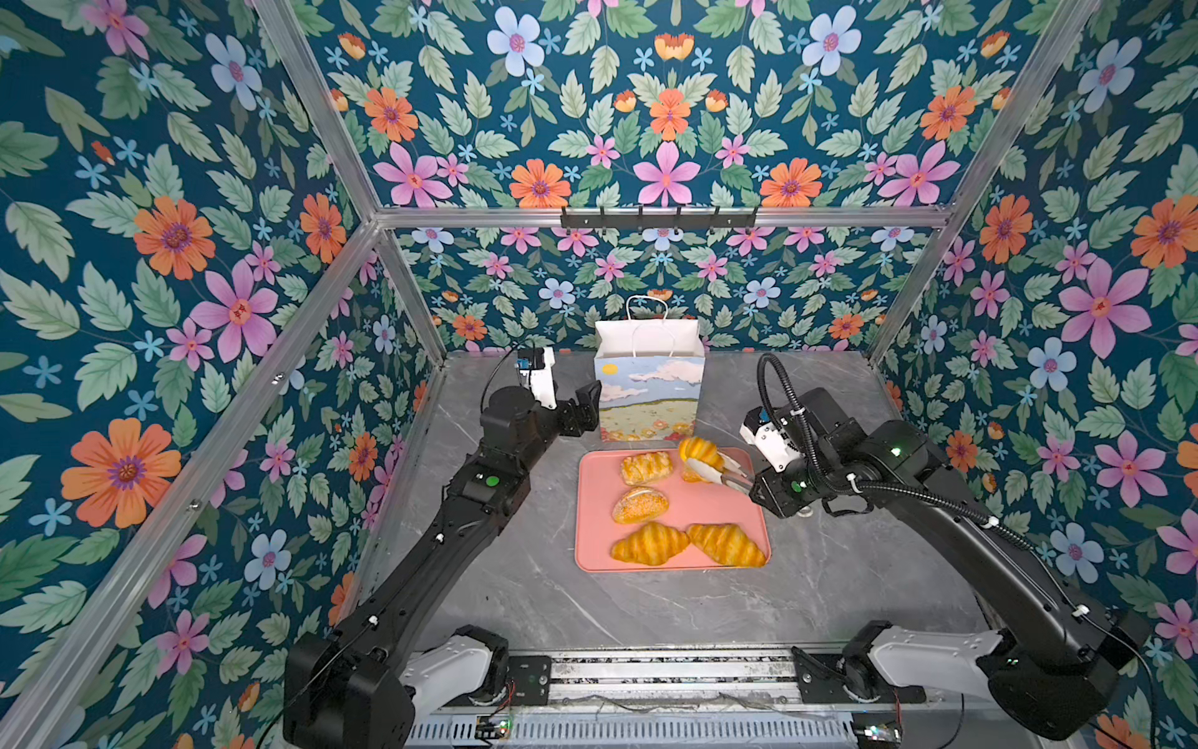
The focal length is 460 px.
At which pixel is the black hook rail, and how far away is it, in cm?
(641, 220), 94.0 cm
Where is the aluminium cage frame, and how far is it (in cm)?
(131, 578), 48.5 cm
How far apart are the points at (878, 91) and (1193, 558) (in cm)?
80.3
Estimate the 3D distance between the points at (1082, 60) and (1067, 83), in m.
0.030
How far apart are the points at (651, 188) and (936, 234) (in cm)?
61.5
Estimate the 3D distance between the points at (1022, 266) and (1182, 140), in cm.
24.7
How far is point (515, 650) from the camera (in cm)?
81.0
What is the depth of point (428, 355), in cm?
124.0
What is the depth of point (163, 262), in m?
0.554
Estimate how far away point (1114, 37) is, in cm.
65.3
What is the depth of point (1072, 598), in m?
0.398
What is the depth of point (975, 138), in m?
0.845
